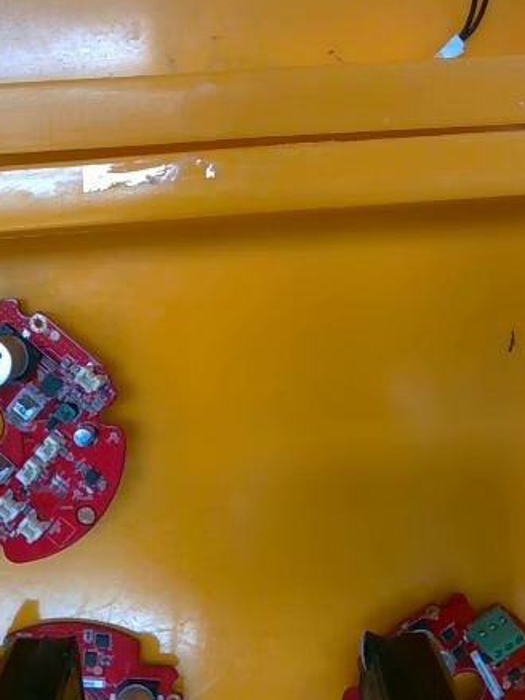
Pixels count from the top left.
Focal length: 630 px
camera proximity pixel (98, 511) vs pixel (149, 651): pixel (98, 511)
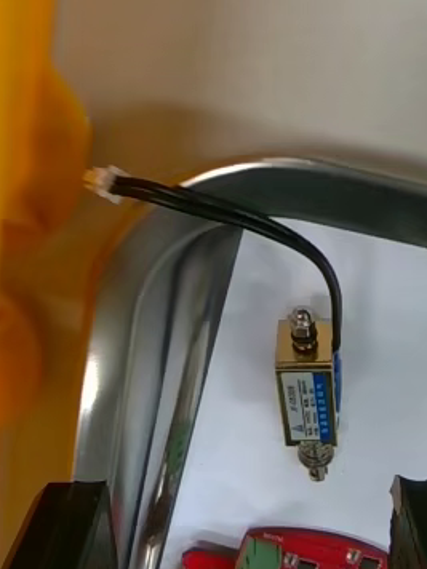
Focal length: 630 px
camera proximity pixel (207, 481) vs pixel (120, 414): pixel (120, 414)
